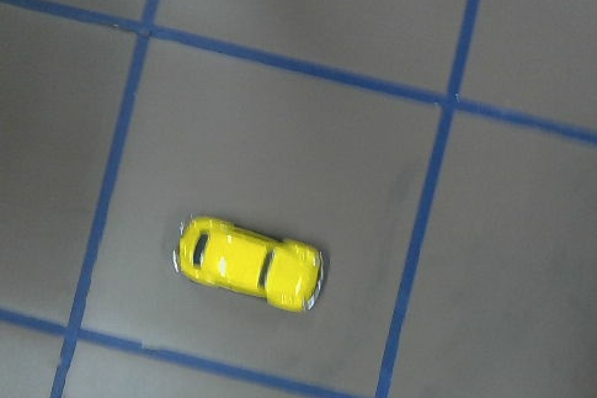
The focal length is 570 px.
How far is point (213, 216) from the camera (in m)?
0.445
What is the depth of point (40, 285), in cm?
44.3
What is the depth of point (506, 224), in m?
0.443
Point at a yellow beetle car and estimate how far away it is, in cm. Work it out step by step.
Position in the image: (220, 254)
Edges: (179, 242), (321, 284)
Apparent size = sqrt((321 - 179)**2 + (284 - 242)**2) = 148 px
Real size ~ 11.1 cm
Depth = focal length * real size / apparent size = 570 * 11.1 / 148 = 42.8 cm
